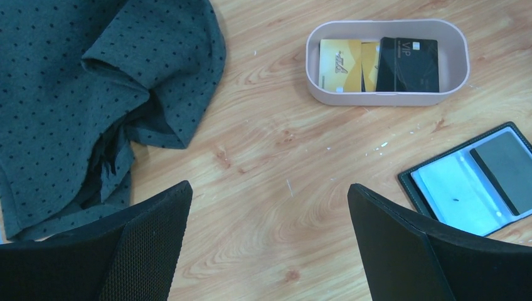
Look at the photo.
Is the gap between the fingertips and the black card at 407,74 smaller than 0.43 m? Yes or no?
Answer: yes
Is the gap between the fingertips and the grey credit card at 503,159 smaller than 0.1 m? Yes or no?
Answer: no
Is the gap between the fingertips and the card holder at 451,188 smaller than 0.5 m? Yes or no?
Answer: yes
